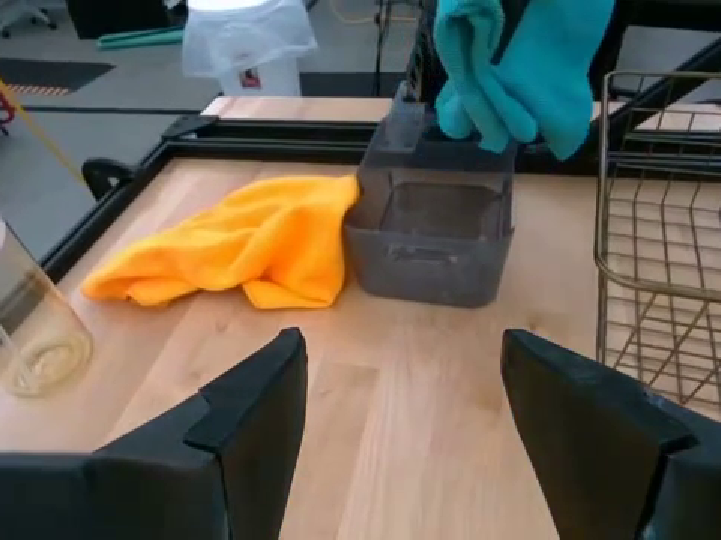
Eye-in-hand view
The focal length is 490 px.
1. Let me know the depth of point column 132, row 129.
112.9 in.
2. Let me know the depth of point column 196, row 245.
17.2 in.
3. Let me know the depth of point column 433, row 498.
11.9 in.
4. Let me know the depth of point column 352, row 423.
13.7 in.
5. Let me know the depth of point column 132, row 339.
16.8 in.
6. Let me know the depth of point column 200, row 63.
91.4 in.
